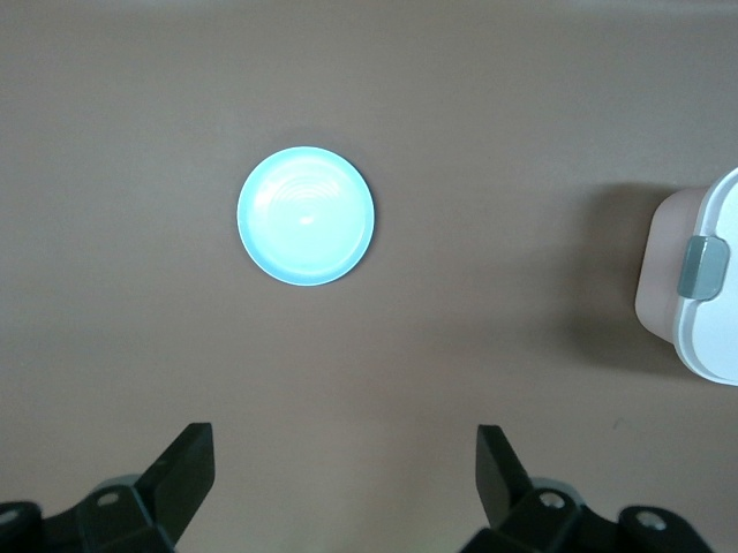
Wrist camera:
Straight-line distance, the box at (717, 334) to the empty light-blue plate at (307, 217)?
49.4 cm
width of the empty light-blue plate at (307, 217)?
18.6 cm
